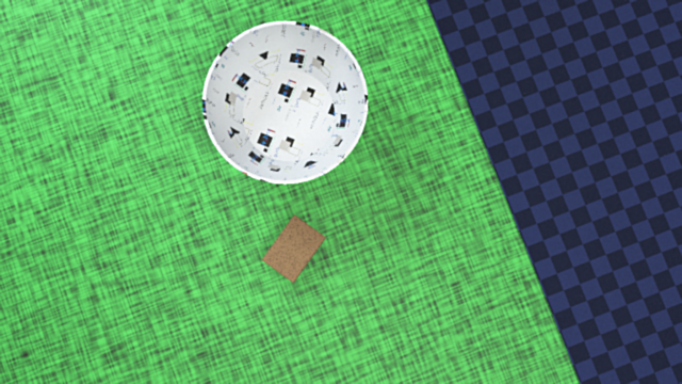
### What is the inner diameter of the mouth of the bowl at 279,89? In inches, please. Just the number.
6

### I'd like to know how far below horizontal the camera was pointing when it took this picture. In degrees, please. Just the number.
84

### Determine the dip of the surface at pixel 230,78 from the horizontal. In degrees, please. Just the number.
65

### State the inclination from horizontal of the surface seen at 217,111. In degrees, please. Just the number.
68

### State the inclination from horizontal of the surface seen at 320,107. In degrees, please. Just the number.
0

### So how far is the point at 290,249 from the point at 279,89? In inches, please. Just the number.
6

